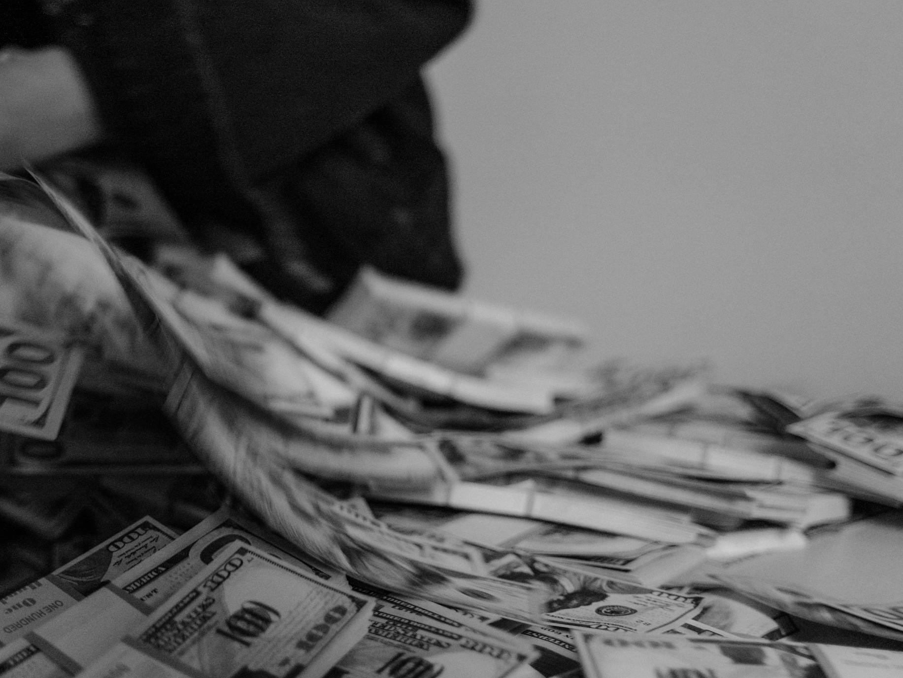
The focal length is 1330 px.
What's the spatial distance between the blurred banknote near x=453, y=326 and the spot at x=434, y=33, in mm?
Roughly 158 mm.
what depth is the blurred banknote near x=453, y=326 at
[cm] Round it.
Its depth is about 72 cm.
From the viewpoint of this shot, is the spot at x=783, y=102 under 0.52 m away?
No.
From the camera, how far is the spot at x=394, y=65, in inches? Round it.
Roughly 26 in.
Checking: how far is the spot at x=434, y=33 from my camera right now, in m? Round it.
It's roughly 0.68 m from the lens.
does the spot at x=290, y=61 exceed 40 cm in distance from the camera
Yes.
